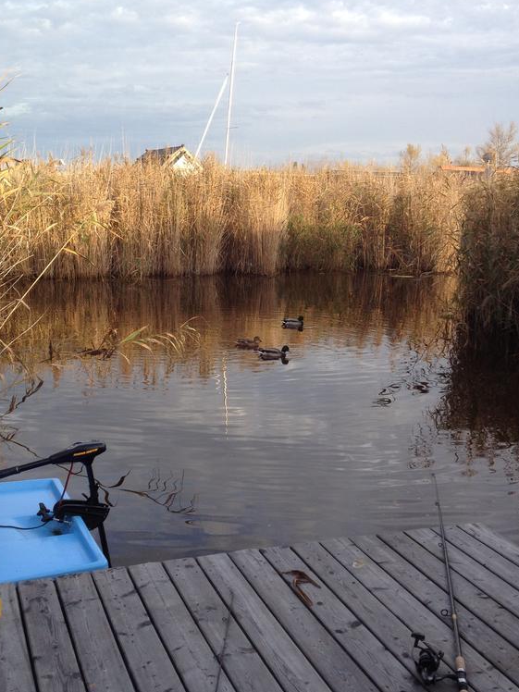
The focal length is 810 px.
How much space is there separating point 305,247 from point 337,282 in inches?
62.2

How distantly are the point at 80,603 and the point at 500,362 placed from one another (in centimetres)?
665

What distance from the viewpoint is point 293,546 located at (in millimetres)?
3511

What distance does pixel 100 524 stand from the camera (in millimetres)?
4001

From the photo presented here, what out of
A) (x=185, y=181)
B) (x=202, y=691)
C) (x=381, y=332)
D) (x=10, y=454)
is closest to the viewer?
(x=202, y=691)

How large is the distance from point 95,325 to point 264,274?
6.15 m

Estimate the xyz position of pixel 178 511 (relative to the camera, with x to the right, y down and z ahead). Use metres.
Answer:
(-0.47, 0.94, 4.64)

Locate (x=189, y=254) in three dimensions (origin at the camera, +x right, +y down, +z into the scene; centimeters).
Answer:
(-133, -172, 1531)

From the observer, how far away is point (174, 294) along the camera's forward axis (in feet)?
43.5

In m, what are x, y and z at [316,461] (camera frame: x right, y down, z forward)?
(0.39, 0.79, 5.54)

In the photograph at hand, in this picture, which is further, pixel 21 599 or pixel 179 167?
pixel 179 167

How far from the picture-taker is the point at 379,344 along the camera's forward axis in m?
9.68

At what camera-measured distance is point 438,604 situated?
3.04m

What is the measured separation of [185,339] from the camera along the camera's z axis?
9531 millimetres

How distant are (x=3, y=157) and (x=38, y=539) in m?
3.08

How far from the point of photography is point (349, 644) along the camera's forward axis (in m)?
2.76

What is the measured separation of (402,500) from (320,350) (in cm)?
444

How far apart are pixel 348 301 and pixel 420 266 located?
170 inches

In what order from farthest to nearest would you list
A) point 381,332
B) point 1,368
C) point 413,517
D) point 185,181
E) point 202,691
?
1. point 185,181
2. point 381,332
3. point 1,368
4. point 413,517
5. point 202,691

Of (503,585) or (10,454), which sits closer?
(503,585)

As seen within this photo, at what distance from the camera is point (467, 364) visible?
867cm

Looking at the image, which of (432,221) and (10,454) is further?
(432,221)

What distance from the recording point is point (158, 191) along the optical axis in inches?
574
